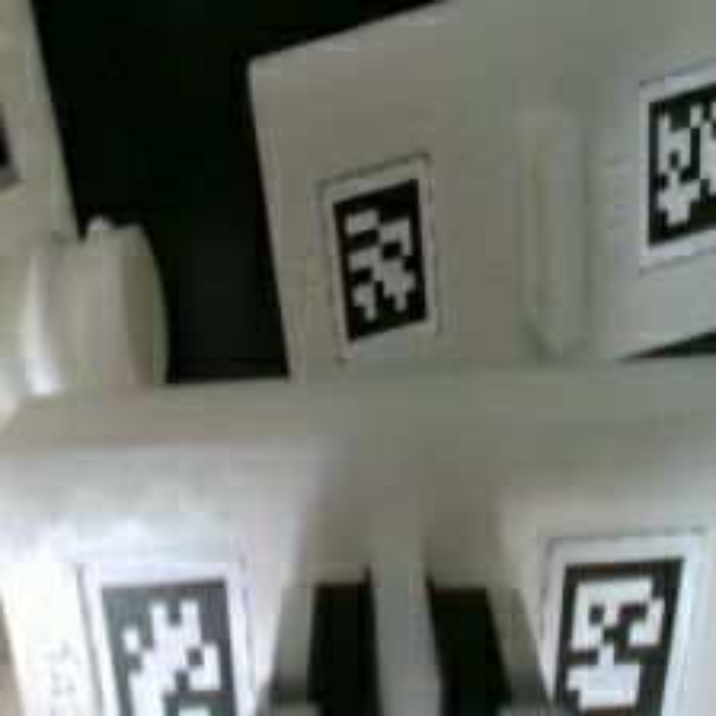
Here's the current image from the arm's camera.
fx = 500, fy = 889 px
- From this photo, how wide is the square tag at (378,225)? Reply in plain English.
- Measured across, the square tag at (378,225) comes to 1.0 inches.
